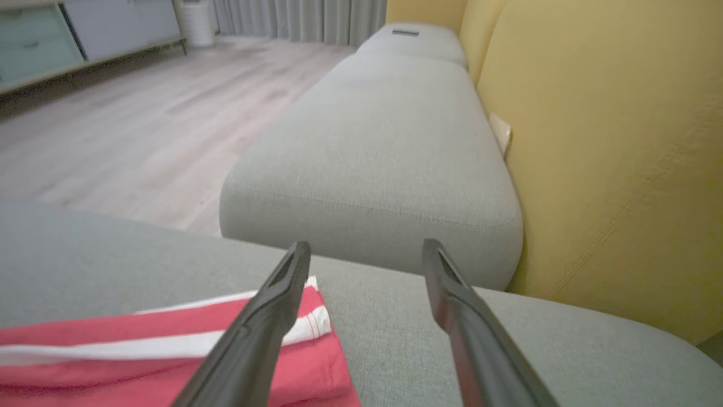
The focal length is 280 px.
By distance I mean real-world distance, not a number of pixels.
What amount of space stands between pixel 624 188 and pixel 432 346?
0.302 metres

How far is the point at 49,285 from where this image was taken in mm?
267

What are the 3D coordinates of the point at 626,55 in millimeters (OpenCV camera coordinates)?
(342, -221, 340)

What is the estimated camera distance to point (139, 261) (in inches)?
11.93

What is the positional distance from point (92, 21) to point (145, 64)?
558mm

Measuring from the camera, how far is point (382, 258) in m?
0.482

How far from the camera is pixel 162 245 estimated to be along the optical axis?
1.077 ft

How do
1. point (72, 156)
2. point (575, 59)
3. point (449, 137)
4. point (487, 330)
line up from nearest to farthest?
point (487, 330)
point (575, 59)
point (449, 137)
point (72, 156)

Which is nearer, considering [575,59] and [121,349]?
[121,349]

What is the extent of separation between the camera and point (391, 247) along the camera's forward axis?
1.560 ft

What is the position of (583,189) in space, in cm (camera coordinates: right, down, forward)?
(30.8, -5.2, 38.0)

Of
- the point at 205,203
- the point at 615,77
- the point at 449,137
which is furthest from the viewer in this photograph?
the point at 205,203

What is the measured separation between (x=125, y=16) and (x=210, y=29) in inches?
39.24

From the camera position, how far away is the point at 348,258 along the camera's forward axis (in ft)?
1.608

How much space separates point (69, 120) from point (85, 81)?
2.490ft

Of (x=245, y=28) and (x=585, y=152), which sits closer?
(x=585, y=152)

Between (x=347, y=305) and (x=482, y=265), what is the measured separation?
11.69 inches

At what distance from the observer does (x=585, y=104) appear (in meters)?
0.408

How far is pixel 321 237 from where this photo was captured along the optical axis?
0.489 meters

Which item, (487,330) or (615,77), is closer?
(487,330)

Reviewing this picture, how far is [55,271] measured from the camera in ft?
0.927

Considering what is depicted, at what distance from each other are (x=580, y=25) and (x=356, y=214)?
0.518m

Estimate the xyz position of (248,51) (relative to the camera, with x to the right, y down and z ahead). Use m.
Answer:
(-1.115, -1.725, 2.701)
